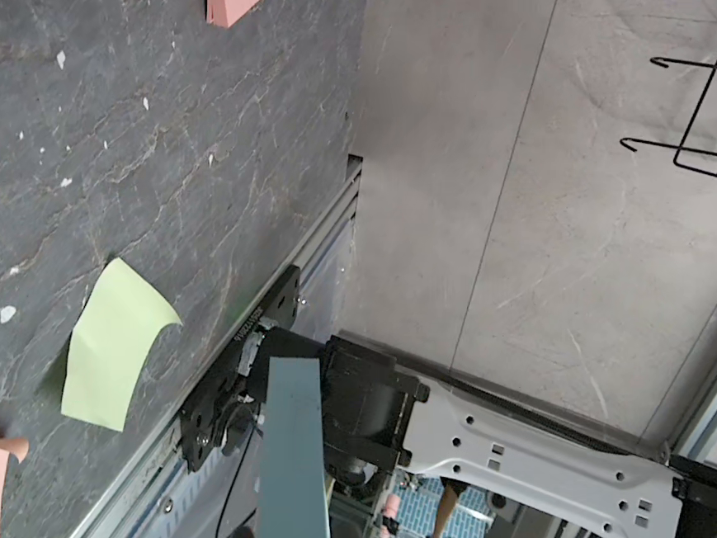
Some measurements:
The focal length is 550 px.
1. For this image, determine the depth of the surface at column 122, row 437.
12.8 inches
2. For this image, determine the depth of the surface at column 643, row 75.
22.8 inches
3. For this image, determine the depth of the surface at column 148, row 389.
13.3 inches
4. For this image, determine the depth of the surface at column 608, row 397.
30.7 inches
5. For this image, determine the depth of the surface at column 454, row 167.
27.1 inches
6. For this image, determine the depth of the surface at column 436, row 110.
25.9 inches
